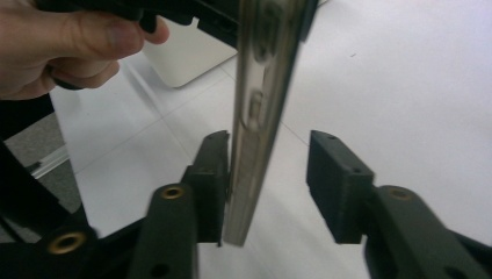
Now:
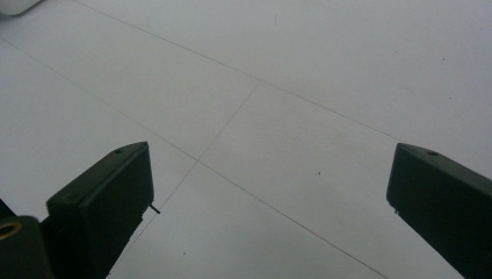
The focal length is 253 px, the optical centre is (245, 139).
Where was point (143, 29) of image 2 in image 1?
hidden
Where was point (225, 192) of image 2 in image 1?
out of view
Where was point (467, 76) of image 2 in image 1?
out of view
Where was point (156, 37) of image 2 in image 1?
hidden
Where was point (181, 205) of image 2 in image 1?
out of view
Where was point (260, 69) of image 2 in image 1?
out of view
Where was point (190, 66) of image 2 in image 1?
hidden
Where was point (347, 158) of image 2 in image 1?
out of view
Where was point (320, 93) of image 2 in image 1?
out of view
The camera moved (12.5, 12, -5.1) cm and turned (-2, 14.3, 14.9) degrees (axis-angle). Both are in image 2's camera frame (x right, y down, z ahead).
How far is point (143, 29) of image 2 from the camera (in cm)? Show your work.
Same point in image 1: hidden, so can't triangulate
Estimated depth ≈ 28.7 cm
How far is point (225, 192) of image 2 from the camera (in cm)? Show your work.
Same point in image 1: out of view, so can't triangulate
Estimated depth ≈ 18.6 cm
